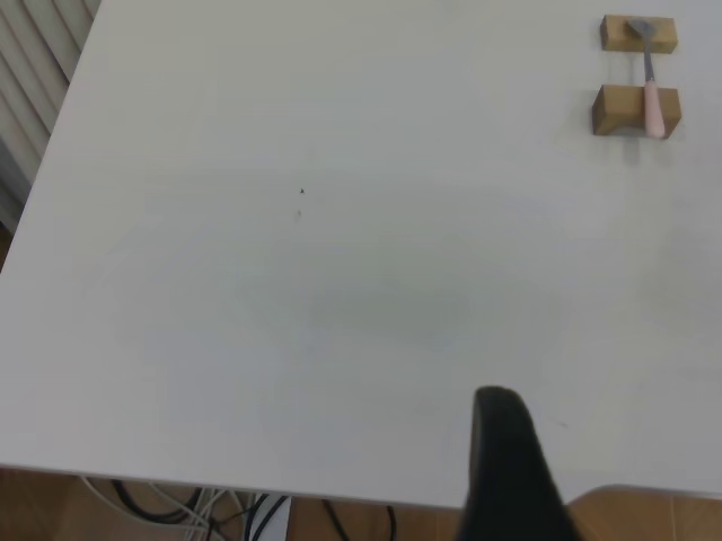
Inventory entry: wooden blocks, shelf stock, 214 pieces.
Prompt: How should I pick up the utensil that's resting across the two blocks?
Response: Grip it by its handle and lift it straight up so the blocks stay in place.

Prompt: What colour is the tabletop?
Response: The tabletop is white.

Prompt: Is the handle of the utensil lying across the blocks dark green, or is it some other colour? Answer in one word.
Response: Pink

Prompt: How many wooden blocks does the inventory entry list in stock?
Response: The entry lists 214 pieces in stock.

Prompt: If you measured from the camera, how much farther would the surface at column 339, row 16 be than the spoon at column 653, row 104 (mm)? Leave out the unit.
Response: 97

